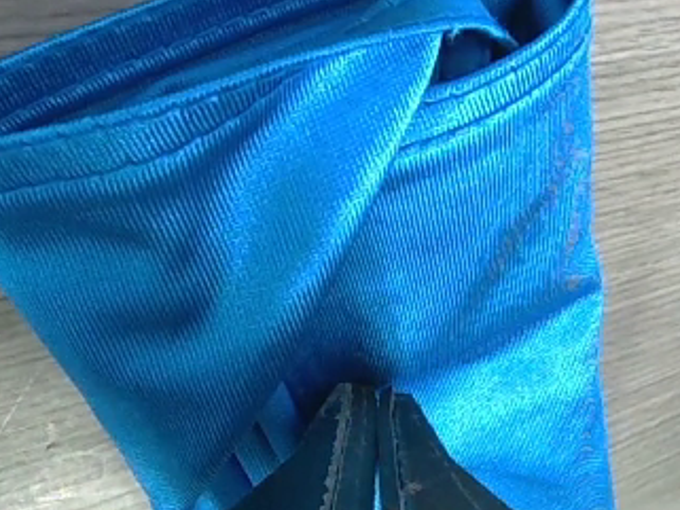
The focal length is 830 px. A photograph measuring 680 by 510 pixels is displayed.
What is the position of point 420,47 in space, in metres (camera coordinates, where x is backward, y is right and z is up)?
(-0.113, 0.011, 0.028)

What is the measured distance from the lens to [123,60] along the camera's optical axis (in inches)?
4.14

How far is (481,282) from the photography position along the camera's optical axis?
14.0cm

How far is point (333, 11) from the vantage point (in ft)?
0.374

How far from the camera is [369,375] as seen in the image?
13.8cm

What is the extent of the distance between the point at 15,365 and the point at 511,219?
0.260ft

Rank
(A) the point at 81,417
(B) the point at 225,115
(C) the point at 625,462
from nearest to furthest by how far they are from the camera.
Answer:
(B) the point at 225,115, (A) the point at 81,417, (C) the point at 625,462

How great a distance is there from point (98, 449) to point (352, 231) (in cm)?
5.6

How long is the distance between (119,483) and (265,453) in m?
0.026

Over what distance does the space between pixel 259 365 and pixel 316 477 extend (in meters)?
0.032

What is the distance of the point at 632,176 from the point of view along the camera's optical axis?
165mm

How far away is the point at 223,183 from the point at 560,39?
5.4cm

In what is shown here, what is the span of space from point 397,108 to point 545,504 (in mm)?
107

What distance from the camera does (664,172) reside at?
16.9cm

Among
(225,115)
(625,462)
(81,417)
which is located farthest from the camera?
(625,462)

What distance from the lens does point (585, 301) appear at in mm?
156

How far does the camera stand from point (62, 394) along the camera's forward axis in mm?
127

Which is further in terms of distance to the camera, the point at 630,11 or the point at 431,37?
the point at 630,11

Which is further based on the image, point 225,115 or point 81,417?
point 81,417

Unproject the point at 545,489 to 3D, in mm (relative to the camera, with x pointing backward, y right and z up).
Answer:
(-178, 45, -52)

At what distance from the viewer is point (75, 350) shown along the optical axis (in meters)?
0.117

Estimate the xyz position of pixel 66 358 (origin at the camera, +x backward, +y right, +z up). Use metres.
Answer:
(-0.118, -0.038, -0.015)

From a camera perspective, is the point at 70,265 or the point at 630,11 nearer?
the point at 70,265
